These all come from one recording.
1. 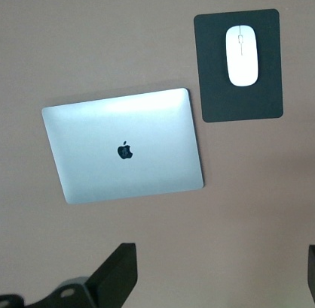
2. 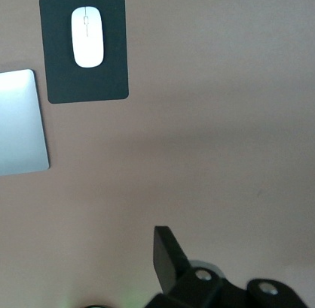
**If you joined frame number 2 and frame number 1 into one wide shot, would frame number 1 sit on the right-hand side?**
no

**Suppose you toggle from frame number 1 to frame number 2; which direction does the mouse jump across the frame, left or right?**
left

